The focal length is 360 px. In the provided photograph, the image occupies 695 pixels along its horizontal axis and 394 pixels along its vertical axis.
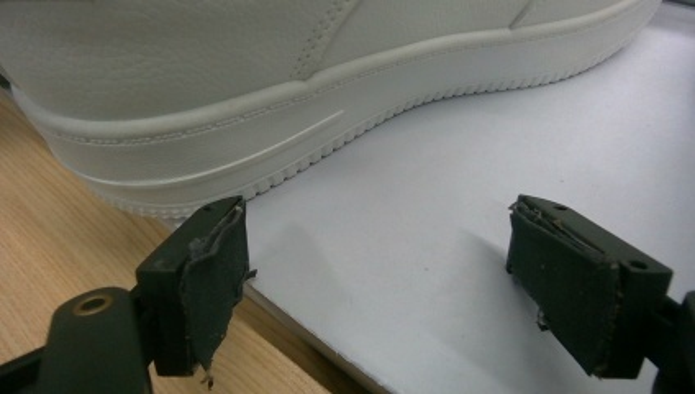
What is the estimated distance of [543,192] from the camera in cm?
12.2

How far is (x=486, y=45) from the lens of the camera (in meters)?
0.13

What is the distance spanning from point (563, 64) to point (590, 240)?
11.7cm

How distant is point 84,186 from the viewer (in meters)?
0.15

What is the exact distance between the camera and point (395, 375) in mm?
88

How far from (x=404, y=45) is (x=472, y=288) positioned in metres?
0.08

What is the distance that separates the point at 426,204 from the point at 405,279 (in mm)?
29

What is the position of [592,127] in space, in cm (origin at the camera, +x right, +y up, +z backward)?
(9.9, 2.8, -14.3)

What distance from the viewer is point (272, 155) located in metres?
0.11

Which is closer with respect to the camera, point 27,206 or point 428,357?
point 428,357

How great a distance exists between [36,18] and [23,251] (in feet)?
0.34

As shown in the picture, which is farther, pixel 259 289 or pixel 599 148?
pixel 599 148

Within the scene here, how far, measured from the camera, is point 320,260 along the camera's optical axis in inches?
4.25

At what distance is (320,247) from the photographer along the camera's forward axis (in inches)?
4.36

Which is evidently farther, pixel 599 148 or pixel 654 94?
pixel 654 94

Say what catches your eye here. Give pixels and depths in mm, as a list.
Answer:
- white sneaker [271, 74]: 94 mm

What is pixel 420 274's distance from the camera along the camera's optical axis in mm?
105

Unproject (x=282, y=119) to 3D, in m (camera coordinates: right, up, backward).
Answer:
(-0.019, 0.023, -0.104)
